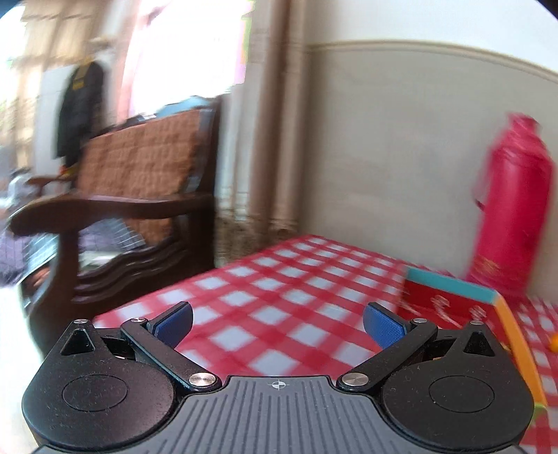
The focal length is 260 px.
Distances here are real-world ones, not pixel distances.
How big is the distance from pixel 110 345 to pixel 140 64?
6.300 feet

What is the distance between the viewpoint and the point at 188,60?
3.314 feet

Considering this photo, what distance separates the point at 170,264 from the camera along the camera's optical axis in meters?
0.67

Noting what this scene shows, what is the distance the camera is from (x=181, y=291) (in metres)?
0.33

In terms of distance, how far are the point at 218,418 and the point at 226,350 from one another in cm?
20.2

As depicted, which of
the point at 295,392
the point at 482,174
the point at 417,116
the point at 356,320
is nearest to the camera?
the point at 295,392

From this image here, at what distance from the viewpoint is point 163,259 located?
66.6cm

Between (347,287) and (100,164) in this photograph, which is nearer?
(347,287)

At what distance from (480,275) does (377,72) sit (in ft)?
1.69

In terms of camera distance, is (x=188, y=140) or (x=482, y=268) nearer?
(x=482, y=268)

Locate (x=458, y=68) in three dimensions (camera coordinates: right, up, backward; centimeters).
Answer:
(41.7, 40.0, -39.1)

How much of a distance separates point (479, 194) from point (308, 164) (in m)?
0.44

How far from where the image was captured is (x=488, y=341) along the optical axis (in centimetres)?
6.8

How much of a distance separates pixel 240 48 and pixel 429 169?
563 mm

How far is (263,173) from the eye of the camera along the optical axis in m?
0.61

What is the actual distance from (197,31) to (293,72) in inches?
34.18

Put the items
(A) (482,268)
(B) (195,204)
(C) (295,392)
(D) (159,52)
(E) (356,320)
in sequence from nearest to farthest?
(C) (295,392), (E) (356,320), (A) (482,268), (B) (195,204), (D) (159,52)

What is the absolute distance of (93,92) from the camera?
4.314 feet

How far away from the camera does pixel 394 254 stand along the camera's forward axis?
57.7cm

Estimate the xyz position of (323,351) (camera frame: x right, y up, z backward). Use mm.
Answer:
(46, -111, -247)

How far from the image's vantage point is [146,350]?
0.07 m

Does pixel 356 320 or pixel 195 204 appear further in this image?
pixel 195 204

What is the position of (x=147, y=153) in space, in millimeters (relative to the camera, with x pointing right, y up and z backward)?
(-497, 338, -864)
